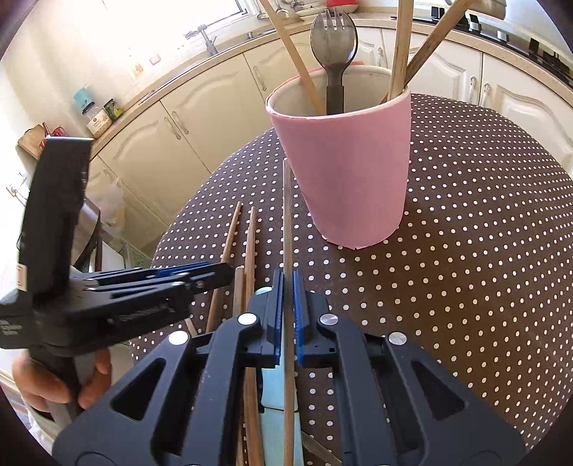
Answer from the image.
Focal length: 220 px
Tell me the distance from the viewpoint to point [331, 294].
~14.8 centimetres

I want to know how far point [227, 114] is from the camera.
~95.1 centimetres

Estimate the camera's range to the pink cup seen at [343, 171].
~10.4 centimetres

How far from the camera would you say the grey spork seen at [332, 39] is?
~10.6 centimetres

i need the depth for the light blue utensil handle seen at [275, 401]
~10.8 centimetres

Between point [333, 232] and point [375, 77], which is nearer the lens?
point [375, 77]

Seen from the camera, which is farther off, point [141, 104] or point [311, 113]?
point [141, 104]

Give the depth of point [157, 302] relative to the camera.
~8.1 centimetres

